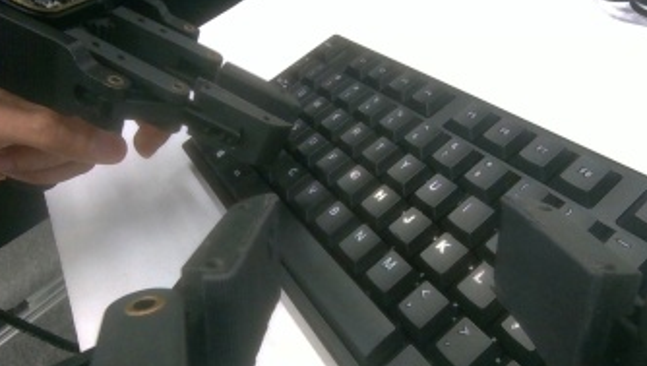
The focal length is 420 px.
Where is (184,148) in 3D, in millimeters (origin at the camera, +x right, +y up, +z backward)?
(-86, 22, -270)

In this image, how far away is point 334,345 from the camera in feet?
0.494

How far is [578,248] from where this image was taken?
0.231 ft

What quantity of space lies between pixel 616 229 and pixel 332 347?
0.352 ft

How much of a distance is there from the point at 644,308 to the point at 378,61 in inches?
8.31

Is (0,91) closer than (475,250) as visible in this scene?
No

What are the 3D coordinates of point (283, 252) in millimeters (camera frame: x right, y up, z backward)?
(-17, -30, -184)

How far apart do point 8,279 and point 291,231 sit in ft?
4.825

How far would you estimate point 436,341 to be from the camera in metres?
0.133

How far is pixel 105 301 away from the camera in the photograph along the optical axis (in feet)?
0.739

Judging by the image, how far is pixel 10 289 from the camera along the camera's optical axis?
4.162 ft

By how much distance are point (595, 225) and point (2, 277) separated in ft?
5.270

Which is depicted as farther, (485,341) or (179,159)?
(179,159)

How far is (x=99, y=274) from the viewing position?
24.1 centimetres

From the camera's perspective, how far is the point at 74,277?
0.246 meters

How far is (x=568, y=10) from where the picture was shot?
0.257 meters

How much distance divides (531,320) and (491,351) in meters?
0.052

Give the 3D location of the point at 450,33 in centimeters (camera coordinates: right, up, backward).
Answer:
(8.6, 10.1, -28.3)

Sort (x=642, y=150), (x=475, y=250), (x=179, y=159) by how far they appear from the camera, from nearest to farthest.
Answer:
1. (x=475, y=250)
2. (x=642, y=150)
3. (x=179, y=159)

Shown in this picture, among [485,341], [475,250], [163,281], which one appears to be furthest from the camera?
[163,281]

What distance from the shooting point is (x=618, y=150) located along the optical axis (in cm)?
18.0

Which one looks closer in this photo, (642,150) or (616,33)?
(642,150)

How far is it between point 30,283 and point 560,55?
1463mm
